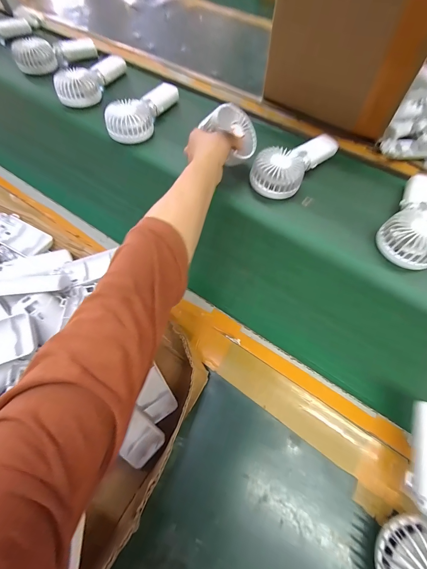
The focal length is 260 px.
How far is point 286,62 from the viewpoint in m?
0.50

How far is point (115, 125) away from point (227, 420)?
53.2cm

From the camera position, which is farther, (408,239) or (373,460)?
(408,239)

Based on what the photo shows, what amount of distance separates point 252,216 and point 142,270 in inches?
10.09

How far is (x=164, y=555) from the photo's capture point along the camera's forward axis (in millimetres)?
258

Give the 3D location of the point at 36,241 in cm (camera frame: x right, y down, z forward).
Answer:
(-25.5, -6.2, 38.6)

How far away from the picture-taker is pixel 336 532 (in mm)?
260

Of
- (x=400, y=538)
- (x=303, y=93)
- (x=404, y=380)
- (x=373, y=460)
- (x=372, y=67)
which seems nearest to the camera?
(x=400, y=538)

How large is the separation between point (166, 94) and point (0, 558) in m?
0.68

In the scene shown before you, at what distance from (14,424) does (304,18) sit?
2.160 ft

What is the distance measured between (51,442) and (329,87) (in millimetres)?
638

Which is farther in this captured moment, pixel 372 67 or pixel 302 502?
pixel 372 67

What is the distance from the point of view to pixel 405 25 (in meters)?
0.37

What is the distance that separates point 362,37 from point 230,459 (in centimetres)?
63.2

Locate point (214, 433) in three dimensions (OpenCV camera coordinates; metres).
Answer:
(0.002, 0.170, 0.305)

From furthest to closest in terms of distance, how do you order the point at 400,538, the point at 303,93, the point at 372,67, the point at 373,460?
the point at 303,93 > the point at 372,67 > the point at 373,460 > the point at 400,538

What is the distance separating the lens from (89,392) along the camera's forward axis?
0.554 ft

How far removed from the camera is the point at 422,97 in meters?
0.46

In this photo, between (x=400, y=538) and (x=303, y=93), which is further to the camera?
(x=303, y=93)

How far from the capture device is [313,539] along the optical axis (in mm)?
259

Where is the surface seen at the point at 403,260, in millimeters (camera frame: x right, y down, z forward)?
(273, -34, 375)

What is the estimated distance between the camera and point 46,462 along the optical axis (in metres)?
0.14

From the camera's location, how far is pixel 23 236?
1.280 ft
